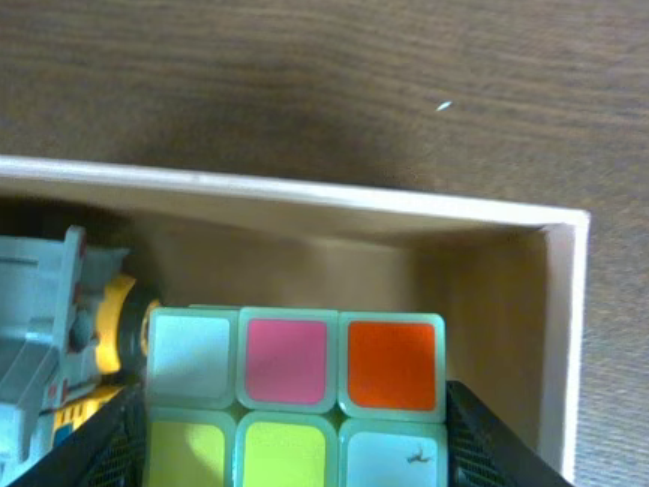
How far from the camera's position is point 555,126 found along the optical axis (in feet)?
0.701

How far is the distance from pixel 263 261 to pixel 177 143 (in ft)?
0.222

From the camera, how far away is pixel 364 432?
84 millimetres

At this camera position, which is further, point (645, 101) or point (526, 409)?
point (645, 101)

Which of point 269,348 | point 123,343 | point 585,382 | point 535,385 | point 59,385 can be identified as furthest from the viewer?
point 585,382

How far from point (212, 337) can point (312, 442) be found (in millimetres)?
25

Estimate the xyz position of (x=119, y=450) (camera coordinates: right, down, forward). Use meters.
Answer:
(-0.033, 0.033, 0.075)

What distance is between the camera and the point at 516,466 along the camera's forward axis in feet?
0.221

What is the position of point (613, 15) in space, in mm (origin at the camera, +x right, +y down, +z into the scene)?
(122, -97, 218)

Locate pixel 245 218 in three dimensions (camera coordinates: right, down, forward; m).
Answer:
(-0.029, -0.009, 0.171)

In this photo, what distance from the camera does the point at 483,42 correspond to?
0.714 feet

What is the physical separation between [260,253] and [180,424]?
124mm

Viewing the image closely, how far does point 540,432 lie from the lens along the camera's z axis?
11.4 centimetres

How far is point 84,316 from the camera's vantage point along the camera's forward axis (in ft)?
0.509

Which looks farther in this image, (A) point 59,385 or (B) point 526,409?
(A) point 59,385

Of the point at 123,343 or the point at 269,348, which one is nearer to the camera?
the point at 269,348

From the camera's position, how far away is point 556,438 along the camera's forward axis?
110 mm

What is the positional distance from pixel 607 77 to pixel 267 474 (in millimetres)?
214

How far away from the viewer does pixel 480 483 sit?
0.241ft

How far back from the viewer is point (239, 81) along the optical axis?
0.217m

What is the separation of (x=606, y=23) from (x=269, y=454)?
227mm

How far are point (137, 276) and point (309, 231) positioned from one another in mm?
80

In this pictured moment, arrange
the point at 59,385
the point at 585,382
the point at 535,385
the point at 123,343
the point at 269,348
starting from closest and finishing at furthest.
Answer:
the point at 269,348
the point at 535,385
the point at 59,385
the point at 123,343
the point at 585,382
